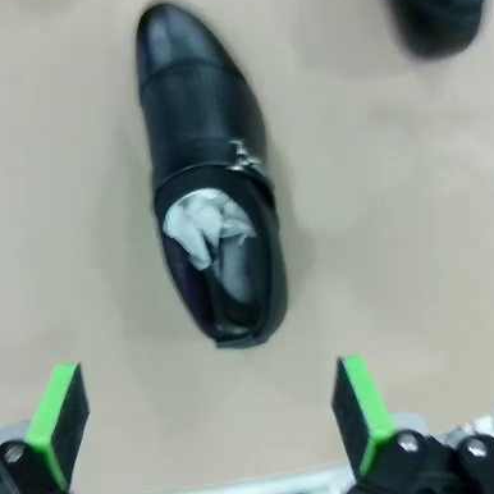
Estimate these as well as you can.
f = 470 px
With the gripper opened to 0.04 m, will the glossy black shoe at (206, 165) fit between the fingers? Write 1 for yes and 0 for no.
0
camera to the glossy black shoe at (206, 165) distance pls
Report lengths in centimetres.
28.8
